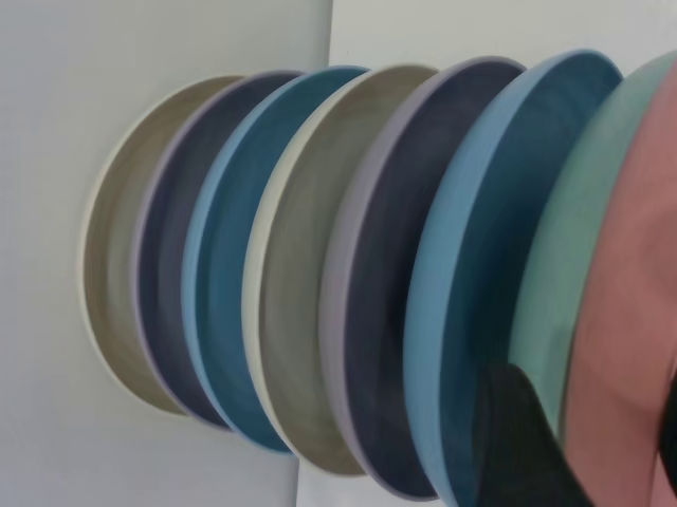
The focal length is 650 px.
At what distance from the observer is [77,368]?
315 mm

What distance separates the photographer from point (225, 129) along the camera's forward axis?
0.950 ft

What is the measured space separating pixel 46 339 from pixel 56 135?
0.093 metres

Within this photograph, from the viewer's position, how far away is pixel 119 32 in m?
0.304

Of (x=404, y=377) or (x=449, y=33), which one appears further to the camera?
(x=449, y=33)

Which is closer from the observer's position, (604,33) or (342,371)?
(342,371)

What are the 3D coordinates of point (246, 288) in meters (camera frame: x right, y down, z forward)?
(-0.037, 0.010, 0.241)

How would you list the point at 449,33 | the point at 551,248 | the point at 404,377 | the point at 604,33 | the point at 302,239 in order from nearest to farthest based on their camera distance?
1. the point at 551,248
2. the point at 404,377
3. the point at 302,239
4. the point at 604,33
5. the point at 449,33

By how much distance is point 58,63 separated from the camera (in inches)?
11.16

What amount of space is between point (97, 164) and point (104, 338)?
0.082m

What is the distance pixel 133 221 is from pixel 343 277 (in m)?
0.129

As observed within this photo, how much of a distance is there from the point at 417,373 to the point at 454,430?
22mm

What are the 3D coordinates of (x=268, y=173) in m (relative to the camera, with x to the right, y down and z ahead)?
(-0.032, -0.036, 0.265)

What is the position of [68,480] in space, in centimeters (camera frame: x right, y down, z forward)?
(-13.7, 10.8, 32.3)

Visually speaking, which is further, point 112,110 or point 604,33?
point 604,33

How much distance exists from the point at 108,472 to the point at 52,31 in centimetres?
21.9

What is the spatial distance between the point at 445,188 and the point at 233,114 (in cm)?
12.4

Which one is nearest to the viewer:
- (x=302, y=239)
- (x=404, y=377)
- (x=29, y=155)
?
(x=404, y=377)

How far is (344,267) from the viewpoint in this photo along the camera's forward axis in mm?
215

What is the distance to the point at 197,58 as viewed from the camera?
1.125 ft

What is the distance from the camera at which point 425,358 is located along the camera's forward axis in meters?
0.202

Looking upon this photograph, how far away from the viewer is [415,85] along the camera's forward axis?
0.289 metres

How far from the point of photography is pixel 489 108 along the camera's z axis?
22.8cm
